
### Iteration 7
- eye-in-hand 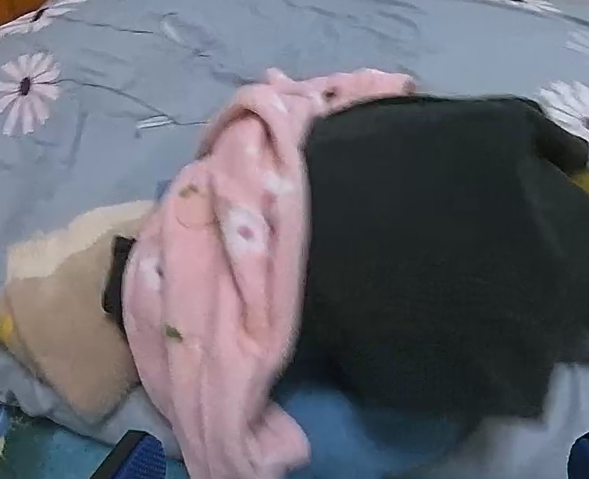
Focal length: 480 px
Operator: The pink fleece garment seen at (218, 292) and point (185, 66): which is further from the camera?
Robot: point (185, 66)

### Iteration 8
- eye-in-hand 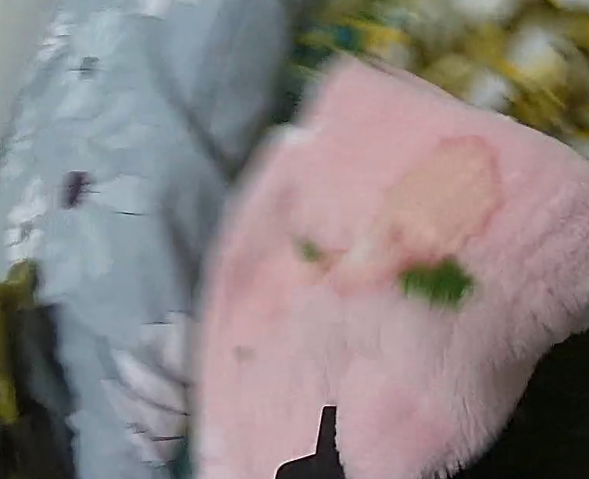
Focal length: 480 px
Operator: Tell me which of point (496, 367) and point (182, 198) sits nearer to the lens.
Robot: point (496, 367)
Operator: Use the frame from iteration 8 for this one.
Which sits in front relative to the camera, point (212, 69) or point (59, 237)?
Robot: point (212, 69)
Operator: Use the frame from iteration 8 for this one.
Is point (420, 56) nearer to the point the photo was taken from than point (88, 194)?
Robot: yes
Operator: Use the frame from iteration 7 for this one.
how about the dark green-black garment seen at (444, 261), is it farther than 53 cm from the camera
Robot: no
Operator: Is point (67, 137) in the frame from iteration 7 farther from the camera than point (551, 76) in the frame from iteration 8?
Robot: yes
